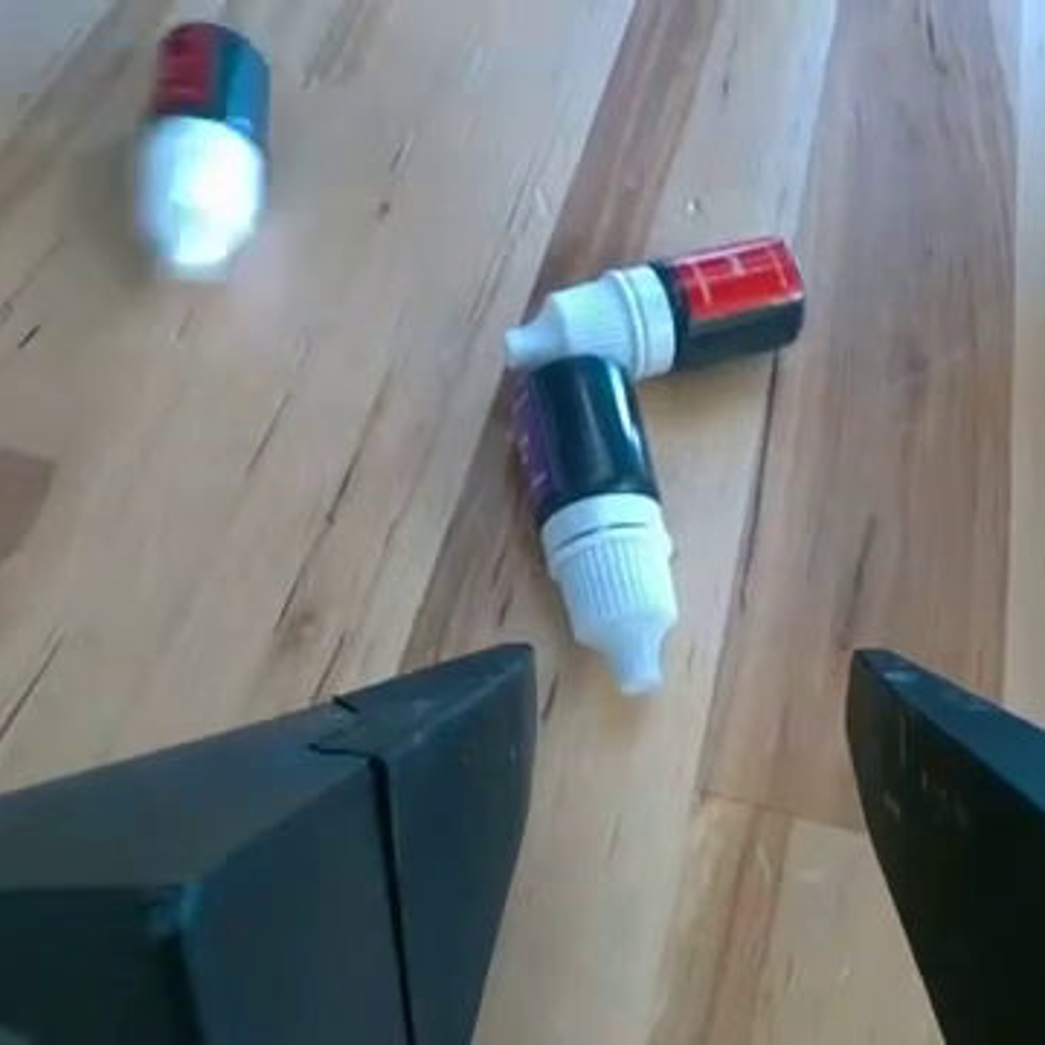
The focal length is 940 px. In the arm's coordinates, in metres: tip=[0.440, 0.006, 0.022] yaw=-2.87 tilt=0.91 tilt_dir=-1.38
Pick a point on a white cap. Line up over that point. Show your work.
White cap: at (608, 541)
Spot straight below the gripper: (669, 753)
Offset right in the picture ~ -0.010 m
Offset up in the picture ~ 0.024 m
Picture right, in the arm's axes = (cos(yaw), sin(yaw)) = (cos(-2.87), sin(-2.87)) = (-0.963, -0.268)
Picture up, in the arm's axes = (-sin(yaw), cos(yaw)) = (0.268, -0.963)
Move = offset right * picture right + offset up * picture up = -0.010 * (-0.963, -0.268) + 0.024 * (0.268, -0.963) = (0.016, -0.020) m
Target = tip + move = (0.440, 0.006) + (0.016, -0.020) = (0.456, -0.014) m
Distance to move = sqrt(0.016**2 + (-0.020)**2) = 0.026 m
Lined up already (within 0.02 m)? 0.026 >= 0.02, so no
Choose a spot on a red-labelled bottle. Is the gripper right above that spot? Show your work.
Red-labelled bottle: at (698, 309)
Spot straight below the gripper: (669, 753)
Offset right in the picture ~ 0.003 m
Offset up in the picture ~ 0.066 m
Picture right, in the arm's axes = (cos(yaw), sin(yaw)) = (cos(-2.87), sin(-2.87)) = (-0.963, -0.268)
Picture up, in the arm's axes = (-sin(yaw), cos(yaw)) = (0.268, -0.963)
Move = offset right * picture right + offset up * picture up = 0.003 * (-0.963, -0.268) + 0.066 * (0.268, -0.963) = (0.015, -0.064) m
Target = tip + move = (0.440, 0.006) + (0.015, -0.064) = (0.455, -0.058) m
Distance to move = sqrt(0.015**2 + (-0.064)**2) = 0.066 m
Lined up (within 0.02 m)? 0.066 >= 0.02, so no
